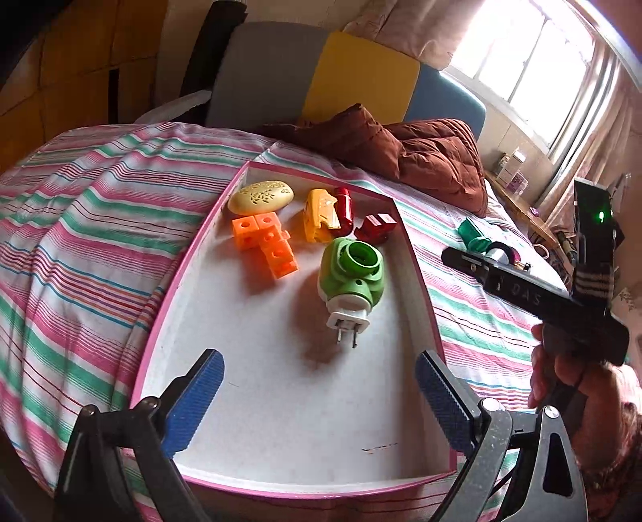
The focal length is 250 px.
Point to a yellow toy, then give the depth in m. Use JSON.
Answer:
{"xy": [317, 215], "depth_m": 0.228}

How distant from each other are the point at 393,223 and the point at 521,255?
0.48m

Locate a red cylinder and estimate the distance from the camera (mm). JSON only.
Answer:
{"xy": [343, 211], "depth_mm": 246}

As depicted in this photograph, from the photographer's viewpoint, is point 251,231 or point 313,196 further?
point 313,196

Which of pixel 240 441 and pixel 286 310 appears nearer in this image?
pixel 240 441

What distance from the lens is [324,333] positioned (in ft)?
0.59

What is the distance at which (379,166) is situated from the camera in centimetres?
38.8

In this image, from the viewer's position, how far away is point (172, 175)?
0.26m

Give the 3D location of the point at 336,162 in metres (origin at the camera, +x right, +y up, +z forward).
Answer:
(0.030, 0.207, 0.395)

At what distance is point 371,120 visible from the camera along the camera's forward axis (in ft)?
1.14

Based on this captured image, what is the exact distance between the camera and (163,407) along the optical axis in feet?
0.21

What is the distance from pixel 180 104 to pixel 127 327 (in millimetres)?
779

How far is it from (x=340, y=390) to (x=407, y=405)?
54 millimetres

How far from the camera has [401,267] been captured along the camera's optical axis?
240 mm

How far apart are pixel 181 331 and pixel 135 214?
0.16 metres

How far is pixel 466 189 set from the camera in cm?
45.2

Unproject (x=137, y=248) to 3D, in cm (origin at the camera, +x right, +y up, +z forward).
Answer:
(-16.7, 3.0, 18.1)

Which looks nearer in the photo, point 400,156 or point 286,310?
point 286,310

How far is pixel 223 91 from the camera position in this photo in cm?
68.9

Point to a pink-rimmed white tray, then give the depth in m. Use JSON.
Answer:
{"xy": [281, 402], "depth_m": 0.139}
